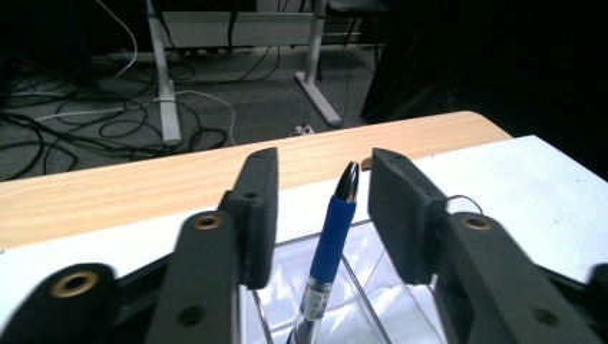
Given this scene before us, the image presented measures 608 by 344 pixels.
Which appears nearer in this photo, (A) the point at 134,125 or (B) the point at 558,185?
(B) the point at 558,185

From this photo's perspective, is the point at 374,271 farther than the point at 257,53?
No

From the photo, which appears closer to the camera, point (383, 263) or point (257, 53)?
point (383, 263)

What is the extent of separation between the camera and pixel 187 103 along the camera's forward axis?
1468 mm

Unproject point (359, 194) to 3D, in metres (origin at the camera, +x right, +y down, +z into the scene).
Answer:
(0.054, 0.021, 0.305)

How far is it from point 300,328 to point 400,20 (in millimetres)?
1235

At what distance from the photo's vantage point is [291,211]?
279 mm

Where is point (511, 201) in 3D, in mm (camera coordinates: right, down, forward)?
(220, 31, 329)

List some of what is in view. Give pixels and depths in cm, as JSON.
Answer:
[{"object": "pen", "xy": [329, 248], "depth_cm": 11.8}]

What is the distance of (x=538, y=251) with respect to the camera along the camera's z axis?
284 mm

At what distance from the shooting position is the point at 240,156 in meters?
0.35

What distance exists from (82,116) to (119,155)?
313 millimetres

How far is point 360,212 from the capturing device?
28.7cm

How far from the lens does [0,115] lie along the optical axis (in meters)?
1.19

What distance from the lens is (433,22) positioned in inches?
41.09

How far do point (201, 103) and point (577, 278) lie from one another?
147.8 cm

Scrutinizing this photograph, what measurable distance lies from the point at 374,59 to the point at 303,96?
0.81 meters

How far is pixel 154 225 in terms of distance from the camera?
248 mm
